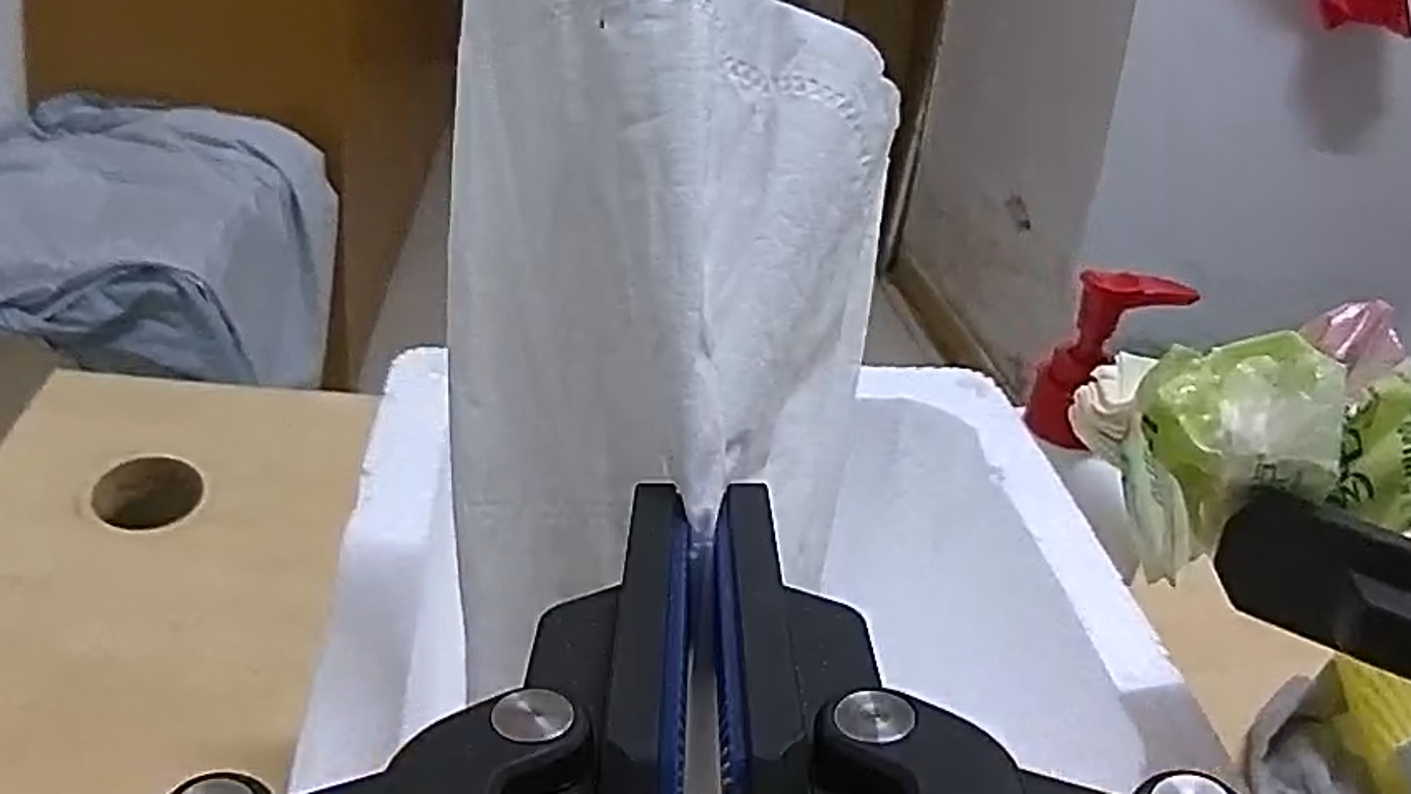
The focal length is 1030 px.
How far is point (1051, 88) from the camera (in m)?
1.848
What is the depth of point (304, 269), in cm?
150.6
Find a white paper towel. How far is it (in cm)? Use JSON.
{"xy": [673, 147], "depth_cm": 12.6}
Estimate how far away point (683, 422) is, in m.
0.119
